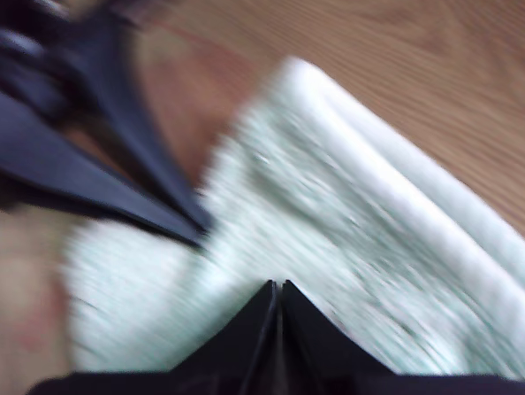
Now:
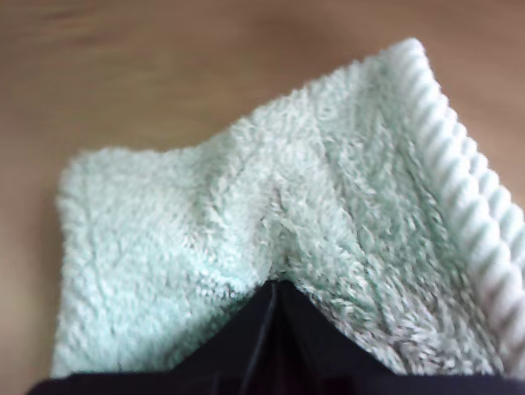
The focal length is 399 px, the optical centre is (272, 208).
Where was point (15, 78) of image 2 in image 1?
[387, 65]
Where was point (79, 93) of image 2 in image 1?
[461, 93]
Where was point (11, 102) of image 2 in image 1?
[384, 85]
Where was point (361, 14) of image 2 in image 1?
out of view
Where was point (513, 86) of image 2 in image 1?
out of view
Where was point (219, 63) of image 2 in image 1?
out of view
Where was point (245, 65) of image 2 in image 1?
out of view
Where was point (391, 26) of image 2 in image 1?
out of view
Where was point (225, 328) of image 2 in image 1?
on the gripper
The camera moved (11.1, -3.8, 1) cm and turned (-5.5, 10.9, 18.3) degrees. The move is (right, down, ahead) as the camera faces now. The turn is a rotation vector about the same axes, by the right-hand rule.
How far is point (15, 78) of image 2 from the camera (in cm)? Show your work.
In image 1: (387, 65)
Lens distortion: small
Without the rotation = (387, 65) rotated by (5.5, -10.9, -18.3) degrees = (255, 7)
Shift in x = 255 - 15 = 240 px
Pixels from centre = 255 - 272 = -17 px
Depth = (focal length * move right - pixels from centre * move ahead) / shift = (399 * 11.1 - (-17) * 1) / 240 = (4428.9 - (-17)) / 240 = 4445.9 / 240 = 18.5 cm
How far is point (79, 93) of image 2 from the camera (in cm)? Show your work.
In image 1: (461, 93)
Lens distortion: small
Without the rotation = (461, 93) rotated by (5.5, -10.9, -18.3) degrees = (332, 18)
Shift in x = 332 - 79 = 253 px
Pixels from centre = 332 - 272 = 60 px
Depth = (focal length * move right - pixels from centre * move ahead) / shift = (399 * 11.1 - 60 * 1) / 253 = (4428.9 - 60) / 253 = 4368.9 / 253 = 17.3 cm
